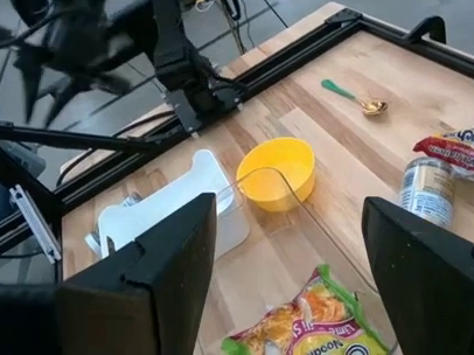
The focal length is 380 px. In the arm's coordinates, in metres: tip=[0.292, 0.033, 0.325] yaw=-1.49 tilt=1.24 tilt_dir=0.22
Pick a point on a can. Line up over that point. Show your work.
Can: pixel (427, 186)
Going straight down, the gripper lands: below the picture
Error right in the picture ≈ 0.082 m
Error up in the picture ≈ 0.221 m
Picture right, in the arm's axes = (cos(yaw), sin(yaw)) = (cos(-1.49), sin(-1.49)) = (0.081, -0.997)
Picture up, in the arm's axes = (-sin(yaw), cos(yaw)) = (0.997, 0.081)
Move = error right * picture right + error up * picture up = 0.082 * (0.081, -0.997) + 0.221 * (0.997, 0.081) = (0.227, -0.064) m
New position = tip + move = (0.292, 0.033) + (0.227, -0.064) = (0.519, -0.031) m
Length of the move = sqrt(0.227^2 + (-0.064)^2) = 0.236 m
Lined up before the move (within 0.02 m)? 0.236 >= 0.02, so no
